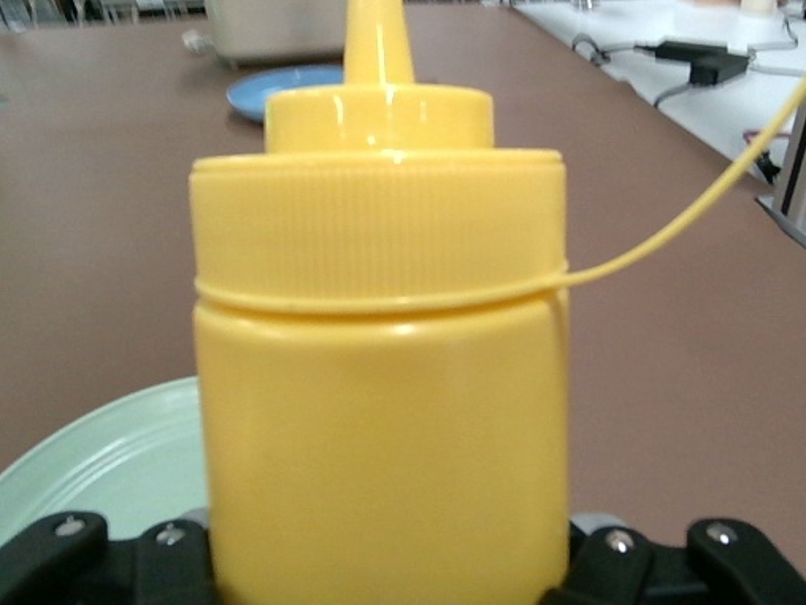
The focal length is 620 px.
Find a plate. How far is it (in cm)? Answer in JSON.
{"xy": [249, 94], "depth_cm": 86.1}
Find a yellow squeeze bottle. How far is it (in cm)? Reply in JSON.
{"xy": [383, 305], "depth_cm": 7.7}
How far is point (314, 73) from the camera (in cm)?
93.6
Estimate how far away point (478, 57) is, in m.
1.061
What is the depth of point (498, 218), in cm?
8.2
